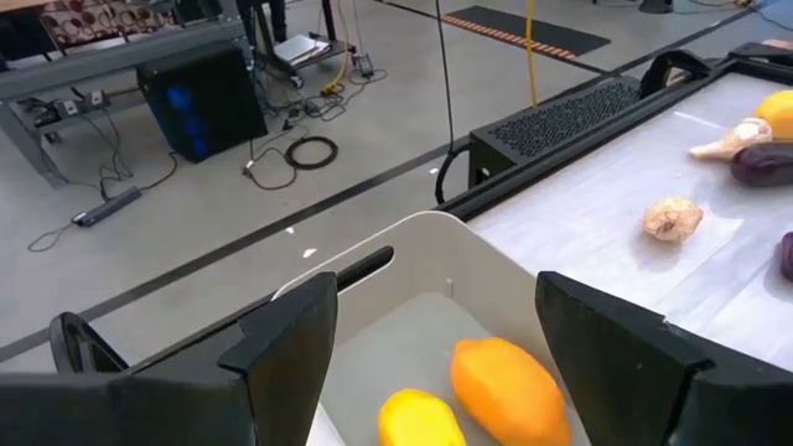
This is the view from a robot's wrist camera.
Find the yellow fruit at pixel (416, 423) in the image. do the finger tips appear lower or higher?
Higher.
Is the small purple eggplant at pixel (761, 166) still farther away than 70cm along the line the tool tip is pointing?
No.
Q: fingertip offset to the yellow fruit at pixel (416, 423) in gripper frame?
Left: 0.1cm / down: 12.1cm / forward: 7.4cm.
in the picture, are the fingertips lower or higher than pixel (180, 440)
Higher.
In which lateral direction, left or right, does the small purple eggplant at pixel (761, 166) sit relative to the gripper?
Right.
